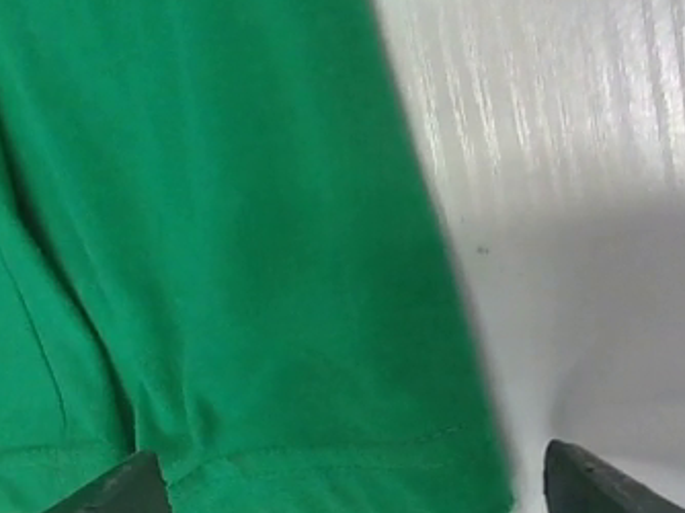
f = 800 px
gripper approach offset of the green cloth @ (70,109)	8.3 cm
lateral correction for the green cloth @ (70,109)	left
